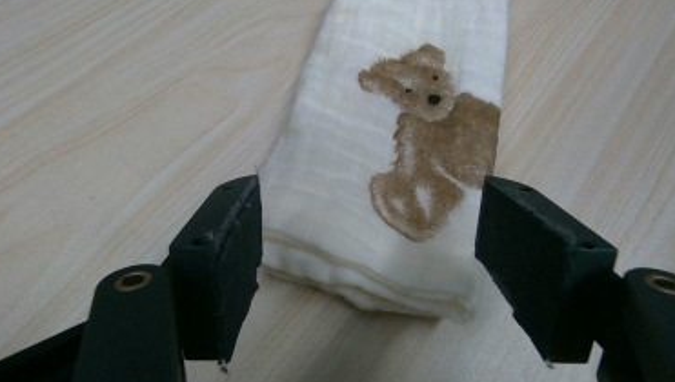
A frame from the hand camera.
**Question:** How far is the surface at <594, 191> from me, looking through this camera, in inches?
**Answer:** 5.9

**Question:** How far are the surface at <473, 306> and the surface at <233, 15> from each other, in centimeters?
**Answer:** 15.9

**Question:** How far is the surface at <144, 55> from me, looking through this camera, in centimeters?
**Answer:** 16.8

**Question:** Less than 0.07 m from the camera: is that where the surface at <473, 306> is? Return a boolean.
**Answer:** false

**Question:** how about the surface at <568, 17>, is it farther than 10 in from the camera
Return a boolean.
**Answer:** false

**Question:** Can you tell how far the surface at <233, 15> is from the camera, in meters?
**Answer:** 0.180

